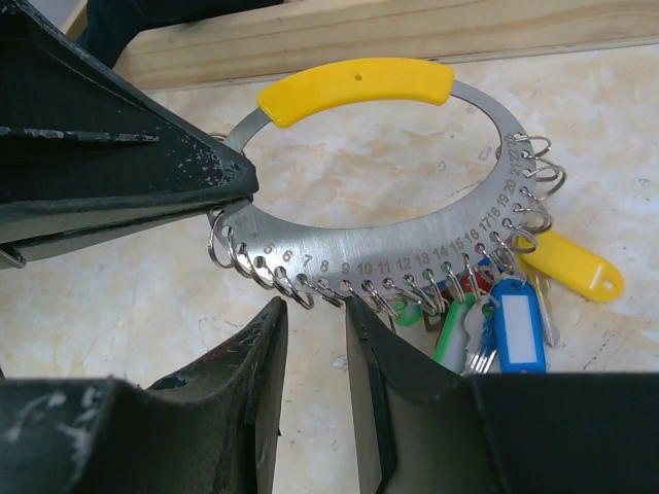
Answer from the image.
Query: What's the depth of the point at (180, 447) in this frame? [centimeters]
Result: 4.4 centimeters
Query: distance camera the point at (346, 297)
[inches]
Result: 5.5 inches
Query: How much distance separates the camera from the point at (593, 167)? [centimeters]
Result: 21.1 centimeters
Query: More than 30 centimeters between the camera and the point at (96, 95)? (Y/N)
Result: N
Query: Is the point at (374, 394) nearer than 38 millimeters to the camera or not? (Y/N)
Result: N
